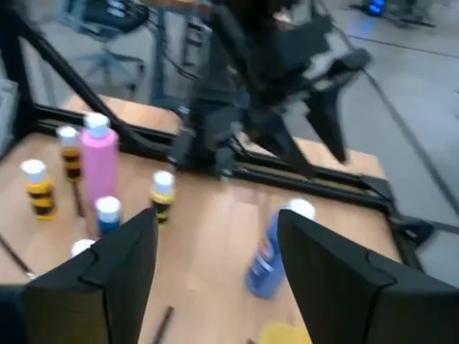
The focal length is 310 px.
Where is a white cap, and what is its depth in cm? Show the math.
Pixel: (32, 166)
Edge pixels: (28, 159), (42, 180)
Apparent span = √((42 − 28)² + (180 − 159)²) = 25 px
True span ≈ 3.6 cm
Depth = focal length × true span / apparent span = 310 × 3.6 / 25 = 44.6 cm
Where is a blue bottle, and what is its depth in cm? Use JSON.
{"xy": [266, 271], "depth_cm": 39.1}
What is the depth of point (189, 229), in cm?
50.2
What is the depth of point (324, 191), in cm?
59.5
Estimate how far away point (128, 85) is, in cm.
254.2
